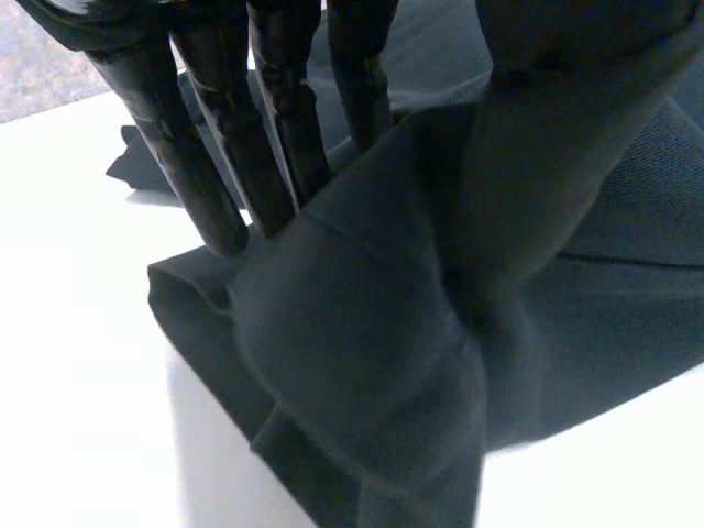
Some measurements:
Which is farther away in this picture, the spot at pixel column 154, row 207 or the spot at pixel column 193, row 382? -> spot at pixel column 154, row 207
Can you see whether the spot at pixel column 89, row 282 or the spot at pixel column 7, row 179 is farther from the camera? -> spot at pixel column 7, row 179
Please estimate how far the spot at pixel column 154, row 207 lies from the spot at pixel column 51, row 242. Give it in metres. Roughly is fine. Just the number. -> 0.09
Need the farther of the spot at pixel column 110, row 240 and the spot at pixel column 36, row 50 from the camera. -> spot at pixel column 36, row 50
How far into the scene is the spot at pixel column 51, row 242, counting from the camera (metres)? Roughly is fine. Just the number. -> 0.38
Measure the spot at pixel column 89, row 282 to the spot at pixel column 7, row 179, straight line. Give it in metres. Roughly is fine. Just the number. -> 0.20
